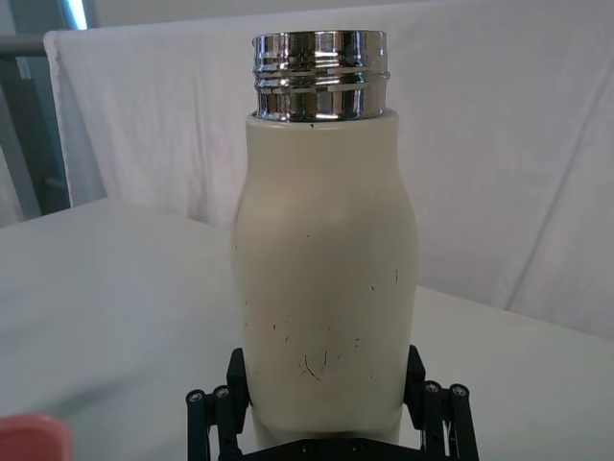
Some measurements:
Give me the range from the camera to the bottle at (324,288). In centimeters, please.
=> 11.4
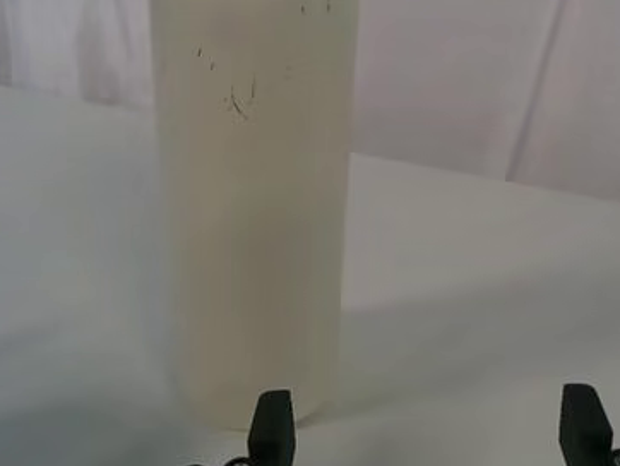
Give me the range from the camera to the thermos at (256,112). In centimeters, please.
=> 20.5
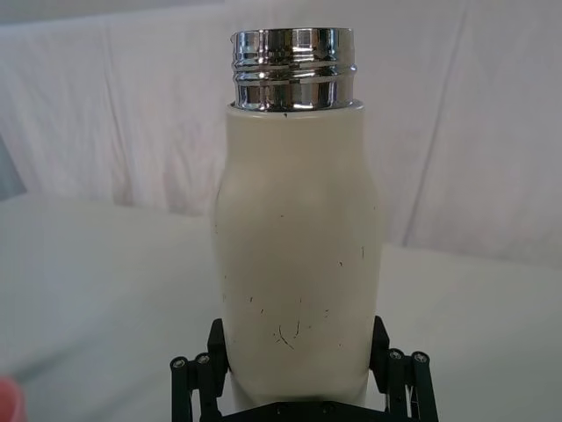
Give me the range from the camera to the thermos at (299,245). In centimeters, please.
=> 11.3
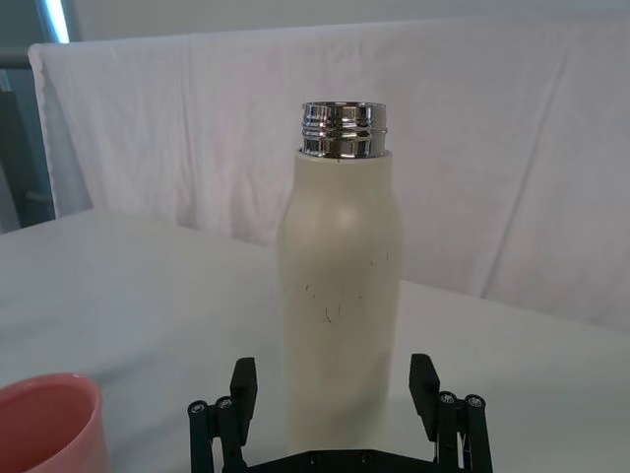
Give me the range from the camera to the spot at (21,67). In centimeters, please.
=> 91.4
